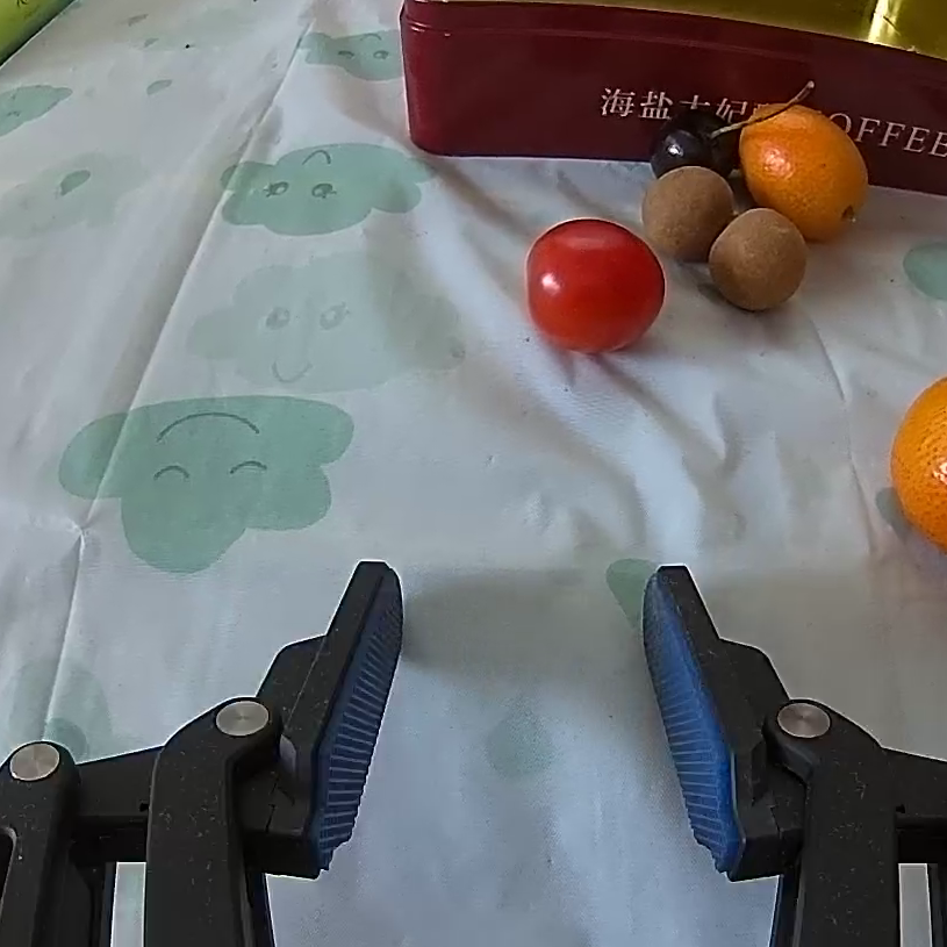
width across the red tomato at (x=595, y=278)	3.0cm.
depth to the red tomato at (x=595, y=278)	15.0cm.
